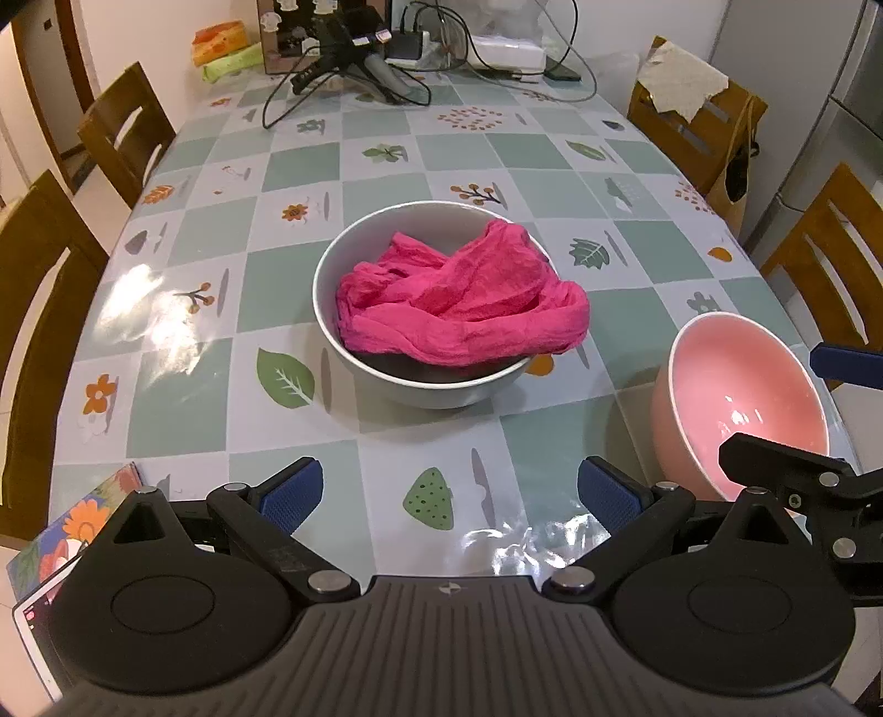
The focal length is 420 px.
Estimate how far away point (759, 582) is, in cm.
4.6
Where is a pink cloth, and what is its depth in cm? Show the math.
Position in the image: (489, 302)
Endpoints: (455, 252), (470, 365)
Size in pixels = sqrt((470 - 455)^2 + (365 - 252)^2) = 114 px
Physical size ≈ 6.9 cm
Depth = focal length * physical size / size in pixels = 420 * 6.9 / 114 = 25.4 cm
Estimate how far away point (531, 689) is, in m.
0.038
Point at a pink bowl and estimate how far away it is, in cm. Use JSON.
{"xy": [728, 379], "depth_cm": 29.3}
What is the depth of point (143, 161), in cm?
55.7
